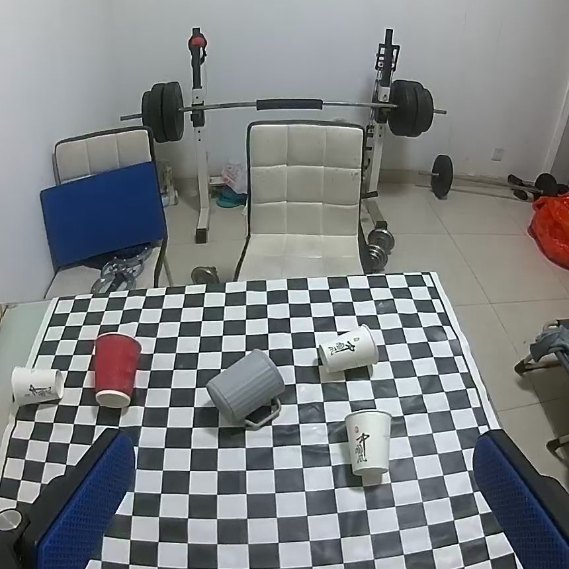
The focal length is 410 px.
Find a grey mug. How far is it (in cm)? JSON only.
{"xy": [246, 387], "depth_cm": 61.9}
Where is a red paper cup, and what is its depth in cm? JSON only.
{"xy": [116, 360], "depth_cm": 64.5}
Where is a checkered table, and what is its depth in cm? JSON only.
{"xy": [280, 515], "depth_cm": 55.1}
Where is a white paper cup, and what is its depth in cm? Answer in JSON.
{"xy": [36, 385], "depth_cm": 61.3}
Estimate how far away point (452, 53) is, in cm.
205.5
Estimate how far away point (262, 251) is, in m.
1.45
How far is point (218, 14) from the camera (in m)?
1.74
